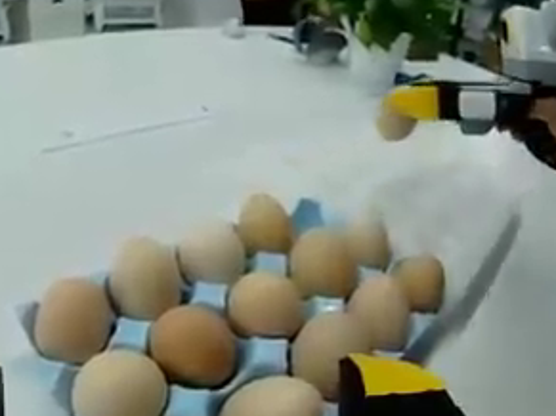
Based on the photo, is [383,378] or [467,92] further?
[467,92]

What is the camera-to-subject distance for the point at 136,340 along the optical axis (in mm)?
181

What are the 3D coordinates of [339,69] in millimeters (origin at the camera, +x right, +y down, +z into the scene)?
(161, -328, 945)

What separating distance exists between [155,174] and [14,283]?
188 millimetres

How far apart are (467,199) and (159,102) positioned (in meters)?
0.443

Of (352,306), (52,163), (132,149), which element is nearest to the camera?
(352,306)

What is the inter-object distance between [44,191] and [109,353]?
8.97 inches

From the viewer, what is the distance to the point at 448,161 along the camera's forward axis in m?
0.568

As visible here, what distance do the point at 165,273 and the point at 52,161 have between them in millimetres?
246

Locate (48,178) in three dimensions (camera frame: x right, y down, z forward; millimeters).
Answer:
(-217, -27, 342)

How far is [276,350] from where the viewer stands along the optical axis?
19.3 cm

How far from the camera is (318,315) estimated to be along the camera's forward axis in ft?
0.669

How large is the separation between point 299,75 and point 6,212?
663mm

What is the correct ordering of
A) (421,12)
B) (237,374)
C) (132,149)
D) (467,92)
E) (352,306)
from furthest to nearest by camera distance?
(421,12), (132,149), (467,92), (352,306), (237,374)

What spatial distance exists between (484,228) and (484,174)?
0.547 ft

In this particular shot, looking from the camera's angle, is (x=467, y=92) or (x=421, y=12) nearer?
(x=467, y=92)

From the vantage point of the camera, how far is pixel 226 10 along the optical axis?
10.024ft

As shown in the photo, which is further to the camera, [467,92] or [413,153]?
[413,153]

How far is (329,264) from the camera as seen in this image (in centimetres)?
24.0

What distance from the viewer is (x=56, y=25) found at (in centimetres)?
210.3

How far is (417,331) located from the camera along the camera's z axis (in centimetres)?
23.2

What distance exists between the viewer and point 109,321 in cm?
18.7

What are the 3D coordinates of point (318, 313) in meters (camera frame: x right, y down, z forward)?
(0.023, 0.054, 0.206)
